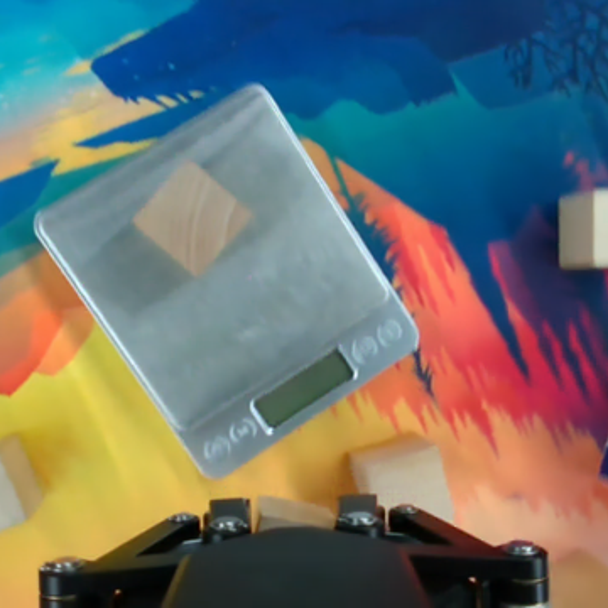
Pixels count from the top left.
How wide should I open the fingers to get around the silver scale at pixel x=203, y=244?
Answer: 10.4 cm
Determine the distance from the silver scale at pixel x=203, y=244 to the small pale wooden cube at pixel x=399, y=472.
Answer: 11.7 cm
